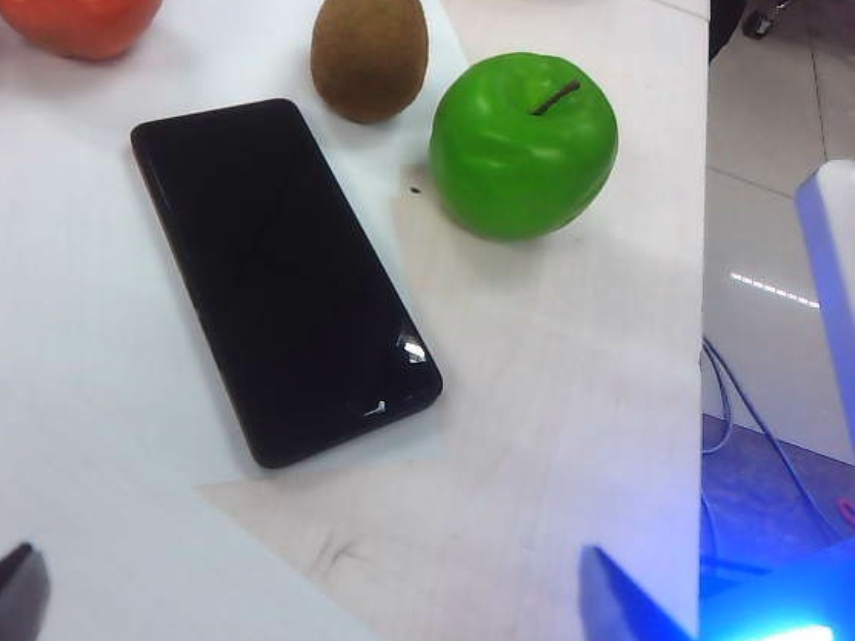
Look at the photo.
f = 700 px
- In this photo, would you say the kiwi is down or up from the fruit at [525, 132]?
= up
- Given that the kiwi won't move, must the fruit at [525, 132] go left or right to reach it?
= left
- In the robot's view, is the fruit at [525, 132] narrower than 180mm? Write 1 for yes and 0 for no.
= 1
